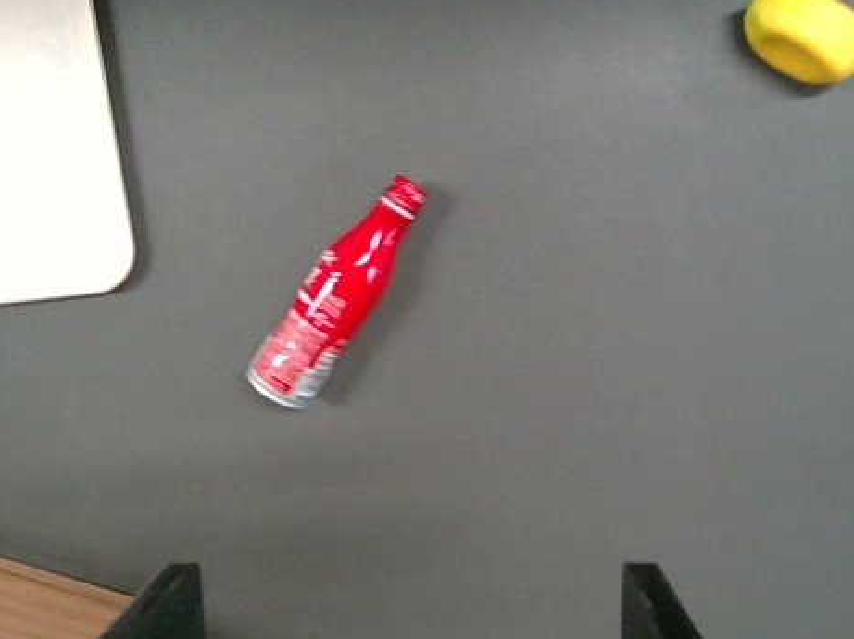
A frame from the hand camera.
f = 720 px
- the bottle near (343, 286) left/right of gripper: left
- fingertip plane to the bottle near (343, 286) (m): 0.36
